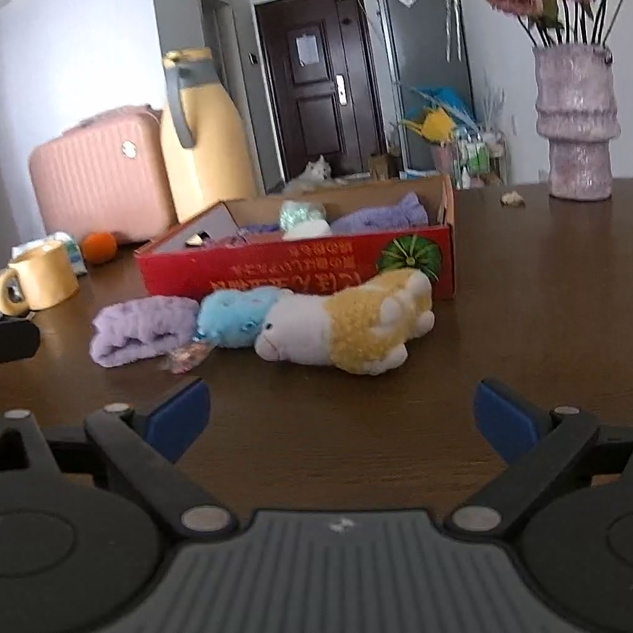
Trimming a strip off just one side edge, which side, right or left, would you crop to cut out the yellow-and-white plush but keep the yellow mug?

right

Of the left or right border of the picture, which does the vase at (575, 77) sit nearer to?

right

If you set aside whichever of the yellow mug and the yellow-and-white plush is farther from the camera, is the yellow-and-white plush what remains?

yes

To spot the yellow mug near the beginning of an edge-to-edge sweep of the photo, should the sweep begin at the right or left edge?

left

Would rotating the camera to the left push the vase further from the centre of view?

yes

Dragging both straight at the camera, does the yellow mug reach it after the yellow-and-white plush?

yes

